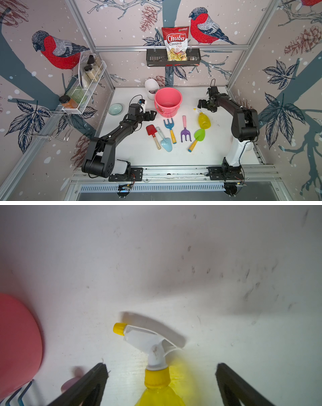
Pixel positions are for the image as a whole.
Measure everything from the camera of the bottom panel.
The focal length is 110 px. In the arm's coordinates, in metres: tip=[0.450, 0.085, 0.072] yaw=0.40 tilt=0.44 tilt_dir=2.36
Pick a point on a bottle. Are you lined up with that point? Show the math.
Bottle: pixel (157, 378)
Going straight down, the gripper lands at: (169, 342)
Offset right in the image ≈ -0.011 m
Offset up in the image ≈ -0.030 m
Image right, in the arm's axes = (cos(yaw), sin(yaw)) = (cos(0.40), sin(0.40)) = (0.921, 0.389)
Image up, in the arm's axes = (-sin(yaw), cos(yaw)) = (-0.389, 0.921)
Move = offset right × image right + offset up × image up = -0.011 × (0.921, 0.389) + (-0.030) × (-0.389, 0.921) = (0.002, -0.032) m
New position = tip + move = (0.450, 0.085) + (0.002, -0.032) = (0.452, 0.053) m
Length of the move = √(0.002² + (-0.032)²) = 0.032 m
Lined up (within 0.02 m)? 0.032 ≥ 0.02, so no
